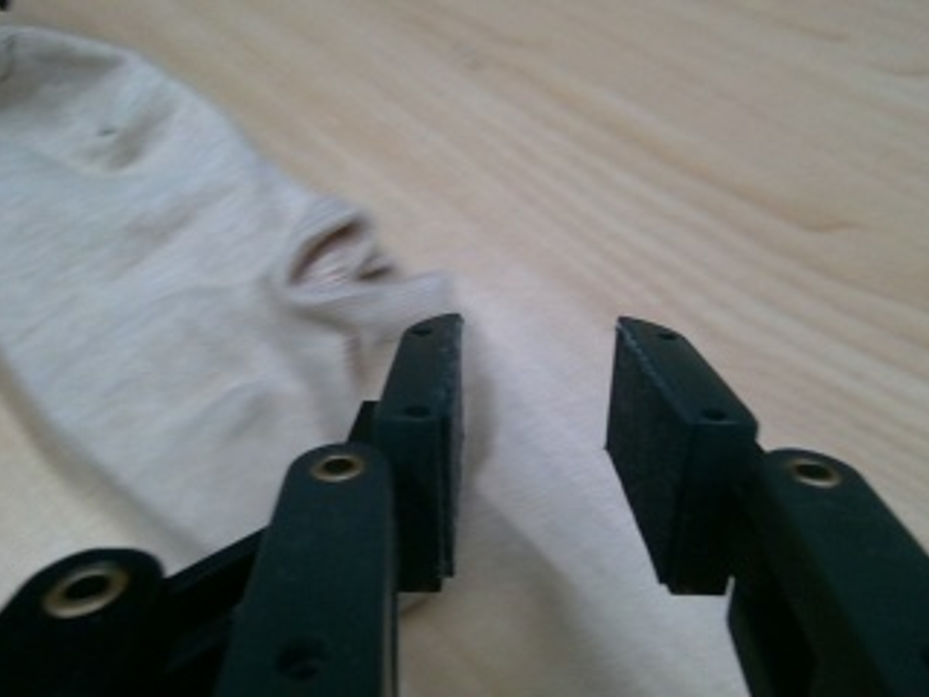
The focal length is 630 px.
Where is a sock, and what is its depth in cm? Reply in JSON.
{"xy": [181, 297], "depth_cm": 15.2}
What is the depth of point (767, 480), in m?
0.07
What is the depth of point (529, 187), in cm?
19.1
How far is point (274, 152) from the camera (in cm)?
19.7
